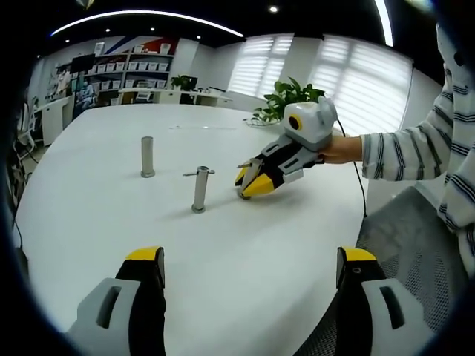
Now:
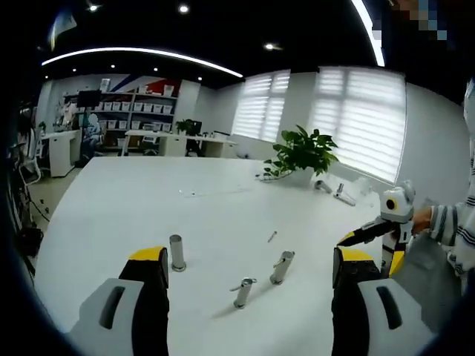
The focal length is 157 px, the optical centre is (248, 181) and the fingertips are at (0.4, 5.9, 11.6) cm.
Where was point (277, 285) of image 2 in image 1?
[244, 199]
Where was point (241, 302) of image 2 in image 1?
[199, 204]
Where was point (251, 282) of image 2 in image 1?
[208, 172]
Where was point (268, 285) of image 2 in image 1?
[233, 198]
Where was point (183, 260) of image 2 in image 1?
[152, 168]
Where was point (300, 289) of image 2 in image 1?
[268, 209]
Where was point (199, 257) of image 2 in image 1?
[169, 169]
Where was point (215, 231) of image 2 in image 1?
[191, 152]
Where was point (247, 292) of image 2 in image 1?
[204, 185]
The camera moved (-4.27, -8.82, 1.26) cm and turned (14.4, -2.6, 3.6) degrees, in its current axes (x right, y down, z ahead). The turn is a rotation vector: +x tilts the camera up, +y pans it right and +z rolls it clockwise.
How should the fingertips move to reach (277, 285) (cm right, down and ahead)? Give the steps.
Same point in image 1: (244, 199)
Lens distortion: too large to triangulate
Depth by eye ≈ 22.7 cm
Right of the camera ≈ 5.1 cm
Down from the camera ≈ 18.1 cm
Offset = (right, down, depth) − fingertips = (5.1, 18.1, 22.7) − (0.4, 5.9, 11.6) = (4.7, 12.2, 11.1) cm
If I closed now, would that point be between the fingertips? no
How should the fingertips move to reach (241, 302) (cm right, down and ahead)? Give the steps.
Same point in image 1: (199, 204)
Lens distortion: too large to triangulate
Depth by eye ≈ 17.1 cm
Right of the camera ≈ -0.9 cm
Down from the camera ≈ 16.8 cm
Offset = (right, down, depth) − fingertips = (-0.9, 16.8, 17.1) − (0.4, 5.9, 11.6) = (-1.3, 10.9, 5.5) cm
If I closed now, would that point be between the fingertips? no
